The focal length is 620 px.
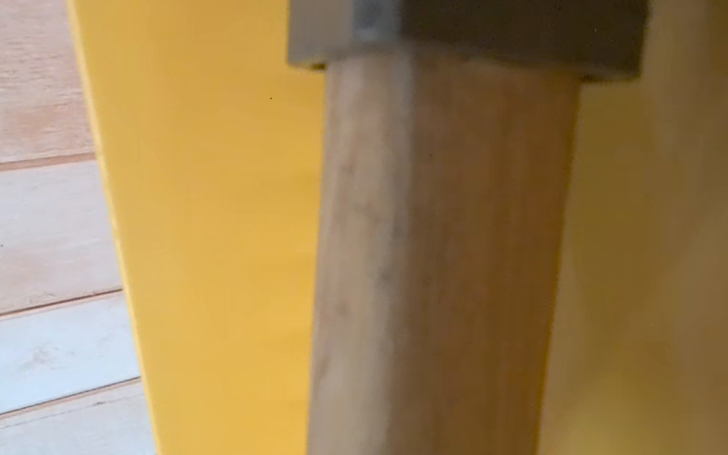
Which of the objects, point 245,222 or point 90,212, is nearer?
point 245,222

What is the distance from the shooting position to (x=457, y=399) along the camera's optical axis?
0.059 metres

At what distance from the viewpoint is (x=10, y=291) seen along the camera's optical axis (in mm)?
287

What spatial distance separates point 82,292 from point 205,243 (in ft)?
0.598

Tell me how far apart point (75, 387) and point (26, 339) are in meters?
0.044

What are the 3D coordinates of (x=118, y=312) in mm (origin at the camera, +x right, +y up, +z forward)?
(-122, -41, 318)

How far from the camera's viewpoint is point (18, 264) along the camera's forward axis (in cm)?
28.0

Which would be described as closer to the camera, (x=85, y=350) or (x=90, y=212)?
(x=90, y=212)

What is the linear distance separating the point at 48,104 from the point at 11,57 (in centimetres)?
2.0

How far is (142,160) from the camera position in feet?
0.447

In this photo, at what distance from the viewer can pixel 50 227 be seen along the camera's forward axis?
276 mm

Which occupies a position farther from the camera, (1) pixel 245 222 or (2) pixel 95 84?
(1) pixel 245 222

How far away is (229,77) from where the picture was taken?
13.4 cm

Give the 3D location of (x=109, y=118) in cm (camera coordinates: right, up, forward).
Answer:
(-5.1, 2.0, 13.1)

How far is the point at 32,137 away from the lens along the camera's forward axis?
0.252 meters

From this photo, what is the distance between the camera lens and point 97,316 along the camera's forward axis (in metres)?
0.315

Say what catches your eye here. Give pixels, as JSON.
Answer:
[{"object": "small hoe", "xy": [433, 335]}]
